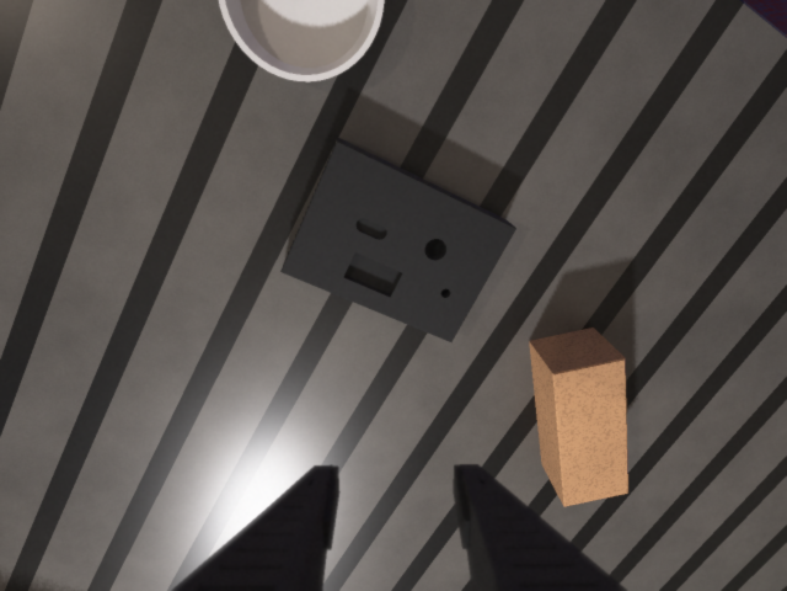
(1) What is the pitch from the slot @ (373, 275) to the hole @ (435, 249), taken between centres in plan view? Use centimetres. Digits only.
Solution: 3.8
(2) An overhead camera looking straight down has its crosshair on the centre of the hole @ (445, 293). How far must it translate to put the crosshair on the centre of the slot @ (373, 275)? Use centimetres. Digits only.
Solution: 4.4
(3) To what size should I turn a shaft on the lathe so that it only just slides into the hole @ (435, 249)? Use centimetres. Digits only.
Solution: 1.2
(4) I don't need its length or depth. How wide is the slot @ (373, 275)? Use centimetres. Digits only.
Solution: 1.6
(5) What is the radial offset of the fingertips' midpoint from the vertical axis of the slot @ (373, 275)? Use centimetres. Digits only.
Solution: 2.2
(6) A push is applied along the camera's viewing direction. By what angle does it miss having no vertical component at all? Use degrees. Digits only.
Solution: 68
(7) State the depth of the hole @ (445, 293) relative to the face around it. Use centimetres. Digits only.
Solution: 1.0
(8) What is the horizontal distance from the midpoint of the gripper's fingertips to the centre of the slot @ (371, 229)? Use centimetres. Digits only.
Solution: 0.6
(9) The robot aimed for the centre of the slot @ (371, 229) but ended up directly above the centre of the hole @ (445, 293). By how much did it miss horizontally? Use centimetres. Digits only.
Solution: 5.8
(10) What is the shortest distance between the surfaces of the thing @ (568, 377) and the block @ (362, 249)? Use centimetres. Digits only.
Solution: 5.5
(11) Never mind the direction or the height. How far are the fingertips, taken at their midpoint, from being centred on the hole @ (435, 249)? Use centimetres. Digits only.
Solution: 4.0
